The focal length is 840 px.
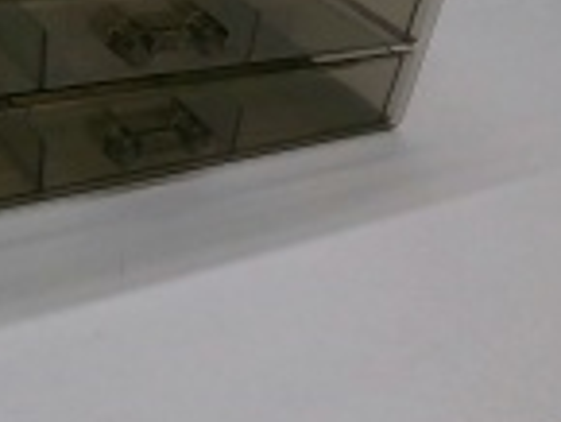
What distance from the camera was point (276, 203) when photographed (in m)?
0.279

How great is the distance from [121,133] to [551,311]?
0.144m

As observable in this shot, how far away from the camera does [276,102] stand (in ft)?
0.956

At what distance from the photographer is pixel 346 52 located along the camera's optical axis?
298mm

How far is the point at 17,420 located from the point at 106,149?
97mm

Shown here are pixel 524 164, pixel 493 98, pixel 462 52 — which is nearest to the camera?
pixel 524 164

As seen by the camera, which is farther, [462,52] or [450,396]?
[462,52]

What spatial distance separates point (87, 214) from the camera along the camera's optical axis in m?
0.251

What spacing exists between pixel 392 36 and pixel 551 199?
0.087 meters

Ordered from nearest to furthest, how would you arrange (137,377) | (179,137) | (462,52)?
(137,377), (179,137), (462,52)

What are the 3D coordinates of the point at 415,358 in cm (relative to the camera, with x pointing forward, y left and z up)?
(23.4, -3.7, -4.1)

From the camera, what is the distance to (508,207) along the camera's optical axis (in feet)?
1.025

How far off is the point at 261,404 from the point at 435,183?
0.137 m

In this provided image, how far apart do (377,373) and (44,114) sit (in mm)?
117

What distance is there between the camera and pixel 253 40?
26.9cm

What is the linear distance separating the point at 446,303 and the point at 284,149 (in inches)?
3.37

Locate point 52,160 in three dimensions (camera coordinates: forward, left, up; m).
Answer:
(0.246, 0.068, 0.015)

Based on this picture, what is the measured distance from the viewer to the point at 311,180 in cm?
29.6

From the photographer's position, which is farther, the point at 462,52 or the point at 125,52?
the point at 462,52

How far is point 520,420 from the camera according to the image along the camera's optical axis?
0.735 ft

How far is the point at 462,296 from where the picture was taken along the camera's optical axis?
0.860 ft

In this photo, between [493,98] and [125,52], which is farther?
[493,98]

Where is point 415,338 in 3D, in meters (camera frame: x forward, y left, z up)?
(0.240, -0.038, -0.037)
